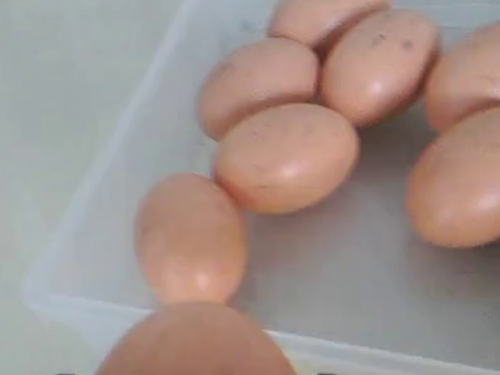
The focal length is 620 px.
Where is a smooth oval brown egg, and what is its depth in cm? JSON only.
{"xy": [189, 223], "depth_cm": 21.9}
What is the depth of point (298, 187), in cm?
23.4
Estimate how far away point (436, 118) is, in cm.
24.3
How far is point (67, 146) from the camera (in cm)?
34.0
